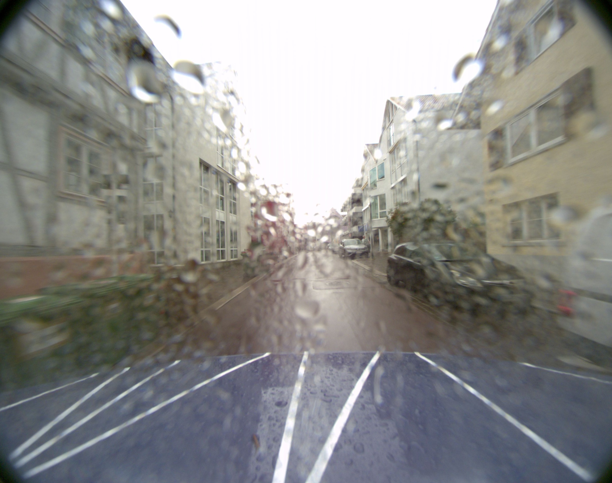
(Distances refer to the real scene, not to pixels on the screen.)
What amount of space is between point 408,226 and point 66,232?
1578 centimetres

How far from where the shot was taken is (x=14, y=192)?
353 centimetres

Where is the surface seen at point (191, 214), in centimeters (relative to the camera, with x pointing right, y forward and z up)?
(-591, 1097, 147)

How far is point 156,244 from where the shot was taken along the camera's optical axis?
1105cm

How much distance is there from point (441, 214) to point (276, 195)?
88.7 feet

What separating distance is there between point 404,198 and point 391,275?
562 inches

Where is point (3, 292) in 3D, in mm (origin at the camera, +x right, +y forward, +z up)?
(-4656, 3295, -750)

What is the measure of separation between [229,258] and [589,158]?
15894mm

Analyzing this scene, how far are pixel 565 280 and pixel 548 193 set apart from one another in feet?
20.5

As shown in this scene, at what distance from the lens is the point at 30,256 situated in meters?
3.72

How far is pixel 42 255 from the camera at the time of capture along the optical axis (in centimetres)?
389

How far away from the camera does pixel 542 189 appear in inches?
251

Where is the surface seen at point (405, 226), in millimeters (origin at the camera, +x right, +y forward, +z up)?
(6870, 14956, 1178)

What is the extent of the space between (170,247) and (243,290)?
227 inches

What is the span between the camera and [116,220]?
15.1 feet

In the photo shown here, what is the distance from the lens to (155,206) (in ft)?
36.5

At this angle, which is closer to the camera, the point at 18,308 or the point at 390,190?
the point at 18,308

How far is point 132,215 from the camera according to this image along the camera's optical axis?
5.82m

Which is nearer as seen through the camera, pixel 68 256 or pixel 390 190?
pixel 68 256

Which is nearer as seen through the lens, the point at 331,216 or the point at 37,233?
the point at 37,233

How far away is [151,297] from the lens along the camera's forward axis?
3372 mm

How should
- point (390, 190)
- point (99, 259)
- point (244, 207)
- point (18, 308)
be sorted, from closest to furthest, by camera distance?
point (18, 308) < point (99, 259) < point (244, 207) < point (390, 190)

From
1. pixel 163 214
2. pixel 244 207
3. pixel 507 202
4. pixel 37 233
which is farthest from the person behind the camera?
pixel 244 207
